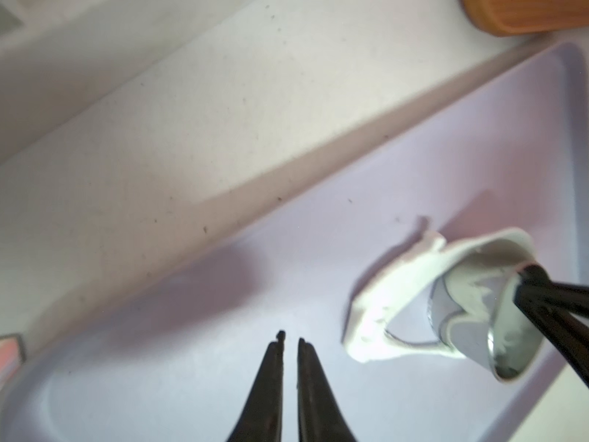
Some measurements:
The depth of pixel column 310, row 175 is 11.9 centimeters.
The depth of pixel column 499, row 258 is 15.8 centimeters.
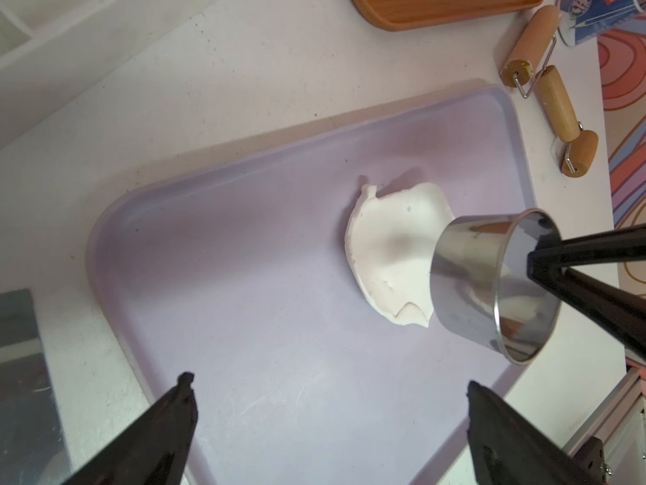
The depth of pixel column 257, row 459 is 17.4 centimeters.
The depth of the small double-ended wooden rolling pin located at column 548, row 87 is 32.7 centimeters.
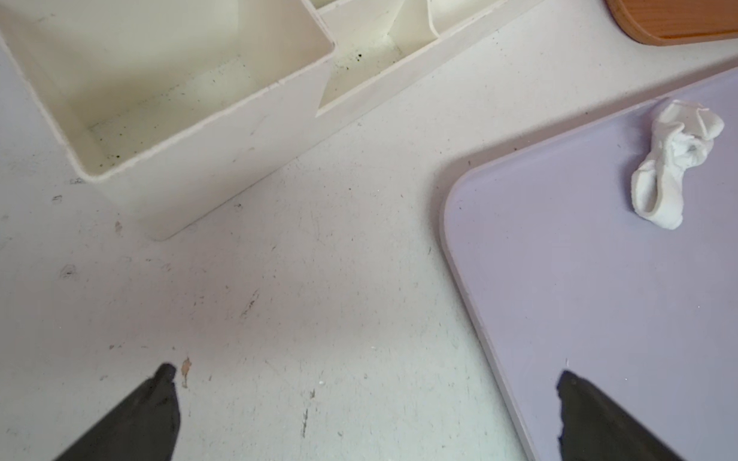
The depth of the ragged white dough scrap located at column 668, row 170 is 27.1 centimeters.
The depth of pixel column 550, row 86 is 27.1 centimeters.
